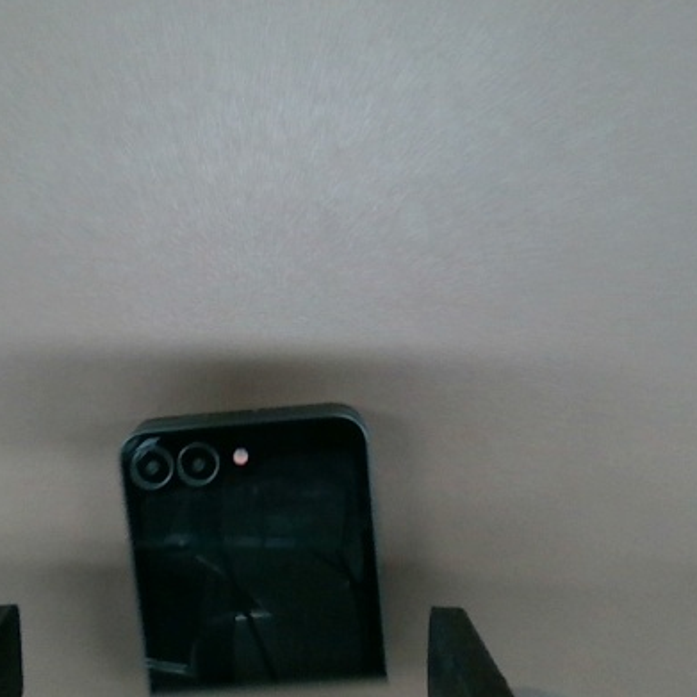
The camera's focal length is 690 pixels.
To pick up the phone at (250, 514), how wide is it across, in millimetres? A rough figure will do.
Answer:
Something like 67 millimeters.
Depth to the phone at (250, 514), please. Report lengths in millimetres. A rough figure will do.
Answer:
Roughly 189 millimeters.
